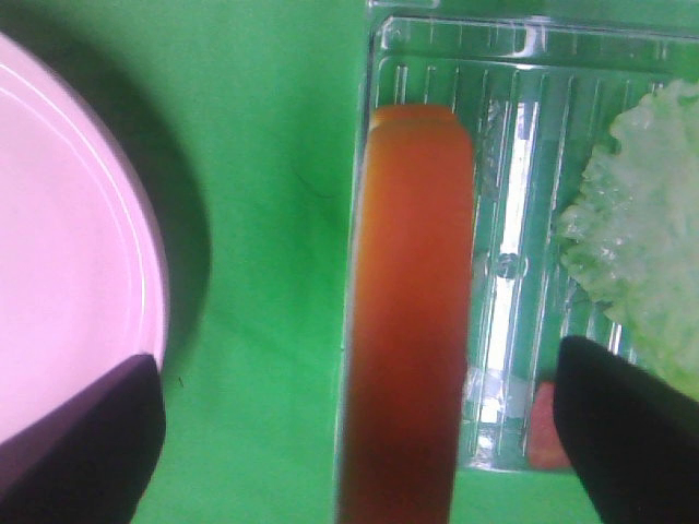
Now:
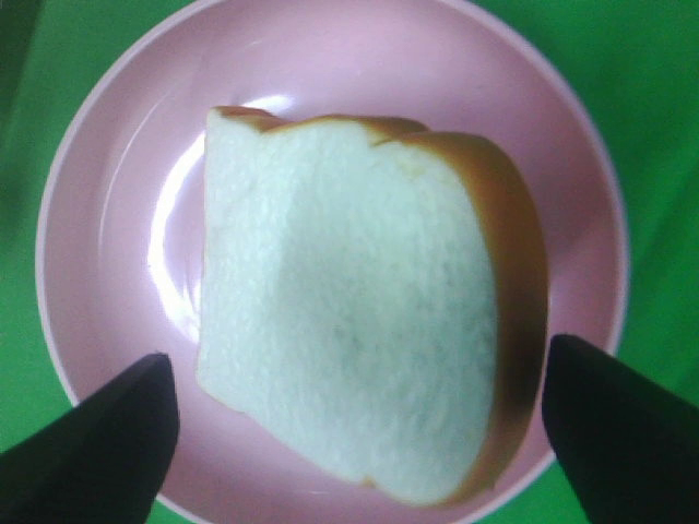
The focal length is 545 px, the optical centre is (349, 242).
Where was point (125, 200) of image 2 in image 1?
out of view
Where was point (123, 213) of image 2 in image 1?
out of view
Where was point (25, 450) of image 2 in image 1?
on the gripper
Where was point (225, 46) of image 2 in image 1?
out of view
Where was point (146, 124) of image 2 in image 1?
out of view
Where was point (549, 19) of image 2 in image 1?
out of view
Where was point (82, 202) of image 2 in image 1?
out of view
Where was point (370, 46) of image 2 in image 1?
out of view
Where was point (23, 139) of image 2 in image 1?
out of view
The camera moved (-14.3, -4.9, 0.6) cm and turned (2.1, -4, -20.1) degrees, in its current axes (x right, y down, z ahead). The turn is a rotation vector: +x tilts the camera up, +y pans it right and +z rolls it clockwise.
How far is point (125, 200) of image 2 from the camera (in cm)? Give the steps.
In image 1: out of view, so can't triangulate
Depth by eye: about 21.1 cm
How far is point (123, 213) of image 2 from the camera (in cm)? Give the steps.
In image 1: out of view, so can't triangulate
Depth by eye: about 21.3 cm
